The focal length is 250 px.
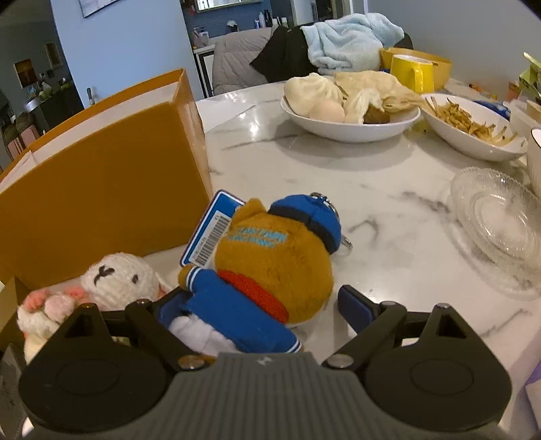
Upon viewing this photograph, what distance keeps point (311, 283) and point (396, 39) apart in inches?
29.99

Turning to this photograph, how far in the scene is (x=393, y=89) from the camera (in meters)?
0.297

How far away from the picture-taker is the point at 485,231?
0.166 metres

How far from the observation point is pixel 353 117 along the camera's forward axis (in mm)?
250

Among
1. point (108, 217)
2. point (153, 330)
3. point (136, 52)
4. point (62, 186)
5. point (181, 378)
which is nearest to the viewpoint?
point (181, 378)

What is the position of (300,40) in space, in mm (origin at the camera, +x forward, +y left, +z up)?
(567, -94, 542)

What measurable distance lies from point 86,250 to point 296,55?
2.281 feet

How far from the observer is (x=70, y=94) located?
1.683 meters

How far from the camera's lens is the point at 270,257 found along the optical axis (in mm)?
118

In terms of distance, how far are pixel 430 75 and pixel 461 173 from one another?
254 millimetres

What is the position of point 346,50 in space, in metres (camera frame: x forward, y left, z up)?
(0.500, -0.199, 0.458)

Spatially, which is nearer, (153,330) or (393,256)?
(153,330)

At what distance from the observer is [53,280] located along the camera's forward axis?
0.643ft

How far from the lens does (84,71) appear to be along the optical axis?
1.198 m

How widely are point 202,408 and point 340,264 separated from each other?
0.497 ft

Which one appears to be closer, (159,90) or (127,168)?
(127,168)

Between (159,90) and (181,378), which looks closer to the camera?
(181,378)

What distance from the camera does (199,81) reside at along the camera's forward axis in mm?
1592

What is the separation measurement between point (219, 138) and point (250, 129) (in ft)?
0.155

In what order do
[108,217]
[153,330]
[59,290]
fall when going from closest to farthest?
[153,330] < [108,217] < [59,290]

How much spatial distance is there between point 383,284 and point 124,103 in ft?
1.228

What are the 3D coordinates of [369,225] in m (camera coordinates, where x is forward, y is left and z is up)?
(0.198, -0.083, 0.007)

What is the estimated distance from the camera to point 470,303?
5.26 inches
